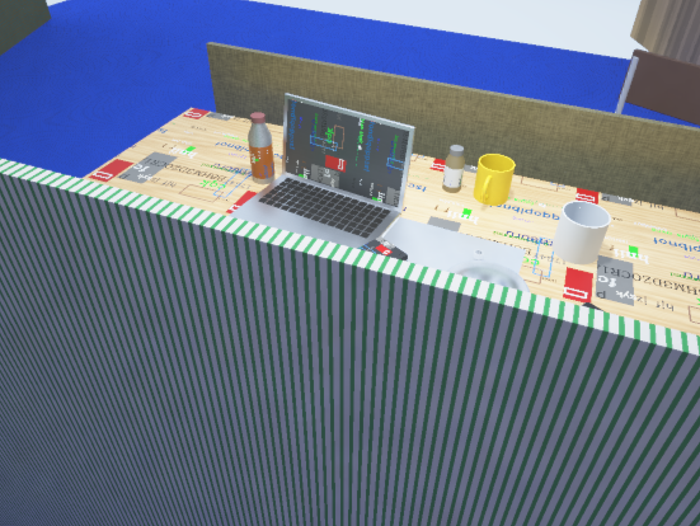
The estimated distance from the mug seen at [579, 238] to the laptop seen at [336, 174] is 52 cm.
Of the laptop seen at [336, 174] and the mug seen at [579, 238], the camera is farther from the laptop.
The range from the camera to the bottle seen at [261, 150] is 122 cm.
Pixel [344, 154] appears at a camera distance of 118 cm.
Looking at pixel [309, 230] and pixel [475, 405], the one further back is pixel [309, 230].
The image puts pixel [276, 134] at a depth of 147 cm.
